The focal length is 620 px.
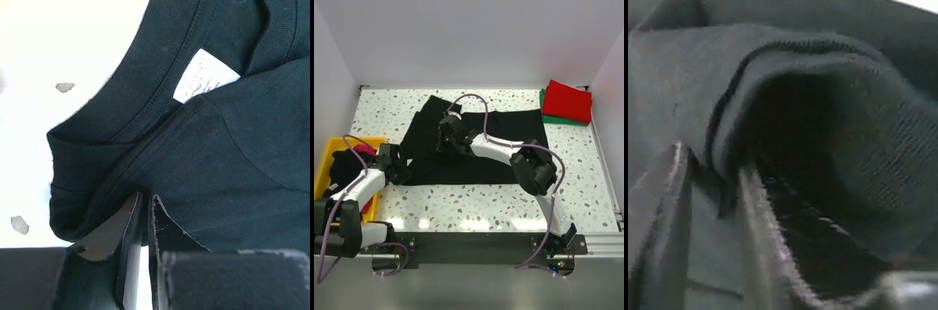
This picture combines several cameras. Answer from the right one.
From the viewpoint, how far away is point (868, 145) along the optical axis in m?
0.143

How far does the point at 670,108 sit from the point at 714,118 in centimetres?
2.2

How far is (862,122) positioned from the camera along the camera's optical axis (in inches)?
5.55

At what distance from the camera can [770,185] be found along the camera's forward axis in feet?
0.375

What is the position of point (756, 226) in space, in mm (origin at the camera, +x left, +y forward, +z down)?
(4, 97, 11)

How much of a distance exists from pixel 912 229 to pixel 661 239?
0.088m

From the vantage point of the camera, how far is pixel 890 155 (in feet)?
0.466

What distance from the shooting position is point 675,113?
15.1 cm

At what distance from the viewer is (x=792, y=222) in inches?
3.84

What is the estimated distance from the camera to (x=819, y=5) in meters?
0.174

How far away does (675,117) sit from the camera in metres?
0.151

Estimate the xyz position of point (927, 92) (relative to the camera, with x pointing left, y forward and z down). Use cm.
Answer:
(-3.8, 16.8, -1.7)

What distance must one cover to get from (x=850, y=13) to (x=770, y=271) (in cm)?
10.8

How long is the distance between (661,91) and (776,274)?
0.092 metres

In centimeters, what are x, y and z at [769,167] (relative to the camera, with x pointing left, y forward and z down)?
(0.3, 12.9, 0.2)

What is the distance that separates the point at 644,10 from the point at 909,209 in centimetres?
11.0

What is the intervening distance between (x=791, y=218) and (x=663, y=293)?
0.086 feet

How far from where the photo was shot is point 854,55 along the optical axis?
134mm
